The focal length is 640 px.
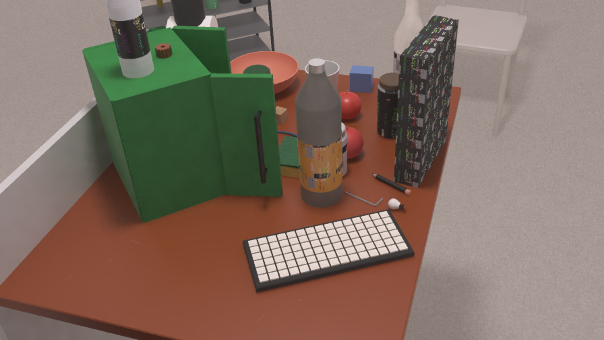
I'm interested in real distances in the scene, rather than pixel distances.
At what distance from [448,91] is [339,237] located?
1.385ft

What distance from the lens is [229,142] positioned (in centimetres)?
128.2

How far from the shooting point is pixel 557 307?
2.24 meters

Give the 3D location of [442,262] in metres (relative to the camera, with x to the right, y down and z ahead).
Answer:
(0.535, 0.353, 2.442)

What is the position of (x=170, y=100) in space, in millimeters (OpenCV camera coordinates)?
(-244, -130, 1192)

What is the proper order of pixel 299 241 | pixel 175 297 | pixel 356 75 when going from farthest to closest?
pixel 356 75, pixel 299 241, pixel 175 297

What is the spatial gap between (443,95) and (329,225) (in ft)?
1.25

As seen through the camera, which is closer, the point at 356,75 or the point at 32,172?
the point at 32,172

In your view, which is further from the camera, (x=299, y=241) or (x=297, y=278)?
(x=299, y=241)

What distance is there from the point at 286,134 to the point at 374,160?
23.3 centimetres

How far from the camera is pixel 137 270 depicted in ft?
3.95

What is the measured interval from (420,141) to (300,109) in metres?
0.26

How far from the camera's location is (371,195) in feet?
4.42

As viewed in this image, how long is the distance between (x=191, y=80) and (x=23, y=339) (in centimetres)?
61.8

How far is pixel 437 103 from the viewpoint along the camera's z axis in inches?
52.49

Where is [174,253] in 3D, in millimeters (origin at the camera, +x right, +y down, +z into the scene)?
(-245, 161, 1237)

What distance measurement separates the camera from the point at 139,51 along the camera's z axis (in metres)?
1.18

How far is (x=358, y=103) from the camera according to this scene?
155.7 cm

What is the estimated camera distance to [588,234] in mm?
2526

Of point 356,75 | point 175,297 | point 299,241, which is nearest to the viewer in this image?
point 175,297

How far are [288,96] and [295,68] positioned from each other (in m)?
0.09

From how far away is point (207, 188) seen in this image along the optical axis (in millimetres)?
1341
